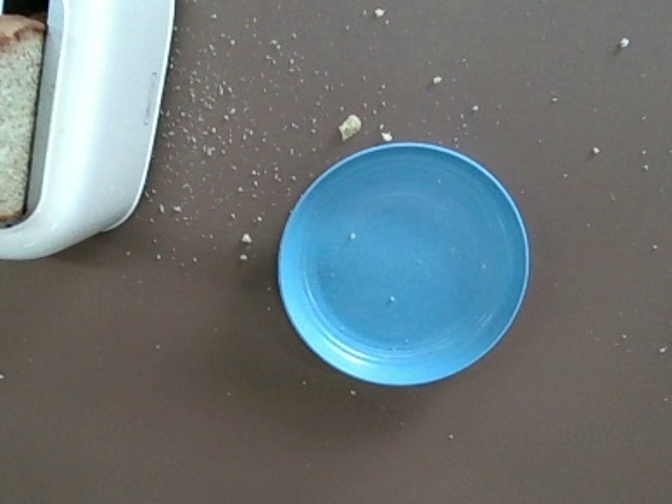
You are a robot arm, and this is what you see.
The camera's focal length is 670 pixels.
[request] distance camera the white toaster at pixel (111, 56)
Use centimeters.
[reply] Roughly 38.9 centimeters.
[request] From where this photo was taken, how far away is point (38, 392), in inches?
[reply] About 22.7 inches.
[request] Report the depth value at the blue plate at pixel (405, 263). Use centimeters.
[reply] 55.5 centimeters.
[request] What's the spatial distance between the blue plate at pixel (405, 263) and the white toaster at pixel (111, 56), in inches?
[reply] Just about 11.0 inches.
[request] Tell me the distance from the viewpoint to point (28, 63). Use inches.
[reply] Approximately 13.8 inches.
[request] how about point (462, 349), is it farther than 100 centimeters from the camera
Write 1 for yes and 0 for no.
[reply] 0
